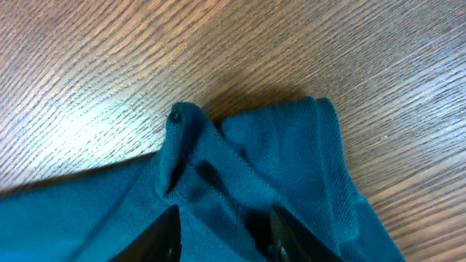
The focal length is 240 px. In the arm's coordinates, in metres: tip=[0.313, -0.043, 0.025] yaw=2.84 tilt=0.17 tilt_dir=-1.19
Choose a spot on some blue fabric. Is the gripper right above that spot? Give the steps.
Blue fabric: at (253, 166)
Spot straight below the gripper: (233, 198)
Gap right in the picture ≈ 0.008 m
Gap up in the picture ≈ 0.014 m
Picture right, in the arm's axes = (cos(yaw), sin(yaw)) = (cos(2.84), sin(2.84)) = (-0.955, 0.297)
Picture up, in the arm's axes = (-sin(yaw), cos(yaw)) = (-0.297, -0.955)
Move = gap right · picture right + gap up · picture up = 0.008 · (-0.955, 0.297) + 0.014 · (-0.297, -0.955) = (-0.012, -0.011) m
Target = tip + move = (0.313, -0.043) + (-0.012, -0.011) = (0.301, -0.054) m
Length of the move = √((-0.012)² + (-0.011)²) = 0.016 m
Lined up (within 0.02 m)? 0.016 < 0.02, so yes
